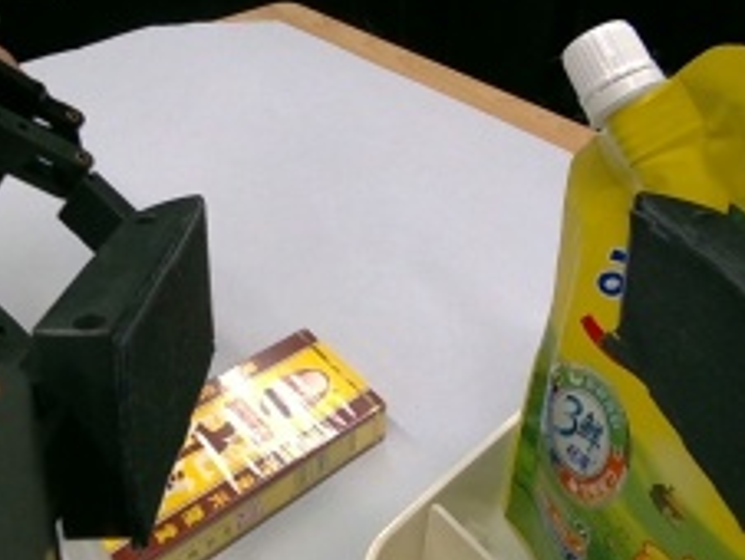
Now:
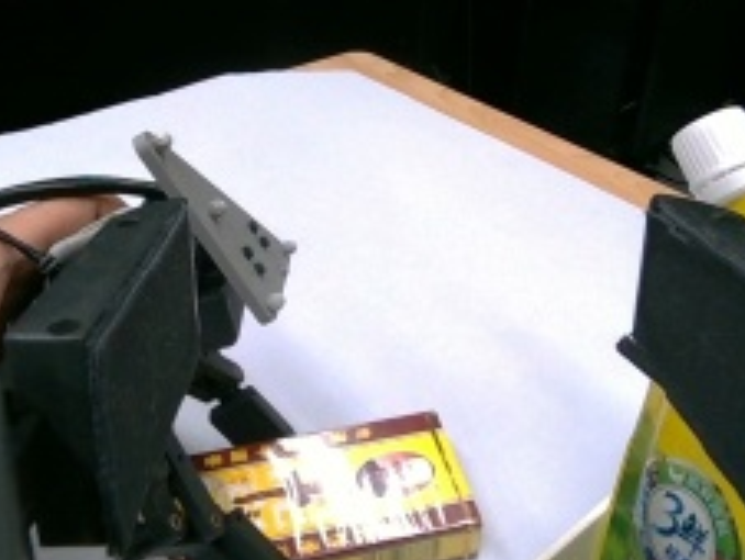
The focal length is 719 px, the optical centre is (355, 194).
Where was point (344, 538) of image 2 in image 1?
[274, 463]
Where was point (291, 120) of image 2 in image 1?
[217, 71]
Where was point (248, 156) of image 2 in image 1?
[173, 107]
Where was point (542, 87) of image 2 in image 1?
[474, 40]
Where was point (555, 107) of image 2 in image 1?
[488, 59]
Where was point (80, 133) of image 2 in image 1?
out of view
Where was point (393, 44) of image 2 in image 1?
out of view
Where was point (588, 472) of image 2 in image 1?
[507, 393]
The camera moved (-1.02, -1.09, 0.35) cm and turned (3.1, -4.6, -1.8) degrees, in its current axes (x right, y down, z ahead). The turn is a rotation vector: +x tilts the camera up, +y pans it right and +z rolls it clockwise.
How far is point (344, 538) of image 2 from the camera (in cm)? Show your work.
Same point in image 1: (274, 463)
Lens distortion: small
Without the rotation = (274, 463) rotated by (-3.1, 4.6, 1.8) degrees = (322, 505)
Disparity in y = 505 - 538 = -33 px
Pixels from centre = 505 - 194 = 311 px
Depth = (focal length * move down - pixels from centre * move ahead) / disparity = (719 * (-1.09) - 311 * 0.35) / (-33) = (-783.71 - 108.85) / (-33) = -892.56 / (-33) = 27.0 cm
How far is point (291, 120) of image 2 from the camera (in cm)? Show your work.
Same point in image 1: (217, 71)
Lens distortion: small
Without the rotation = (217, 71) rotated by (-3.1, 4.6, 1.8) degrees = (280, 109)
Disparity in x = 280 - 291 = -11 px
Pixels from centre = 280 - 355 = -75 px
Depth = (focal length * move right - pixels from centre * move ahead) / disparity = (719 * (-1.02) - (-75) * 0.35) / (-11) = (-733.38 - (-26.25)) / (-11) = -707.13 / (-11) = 64.3 cm
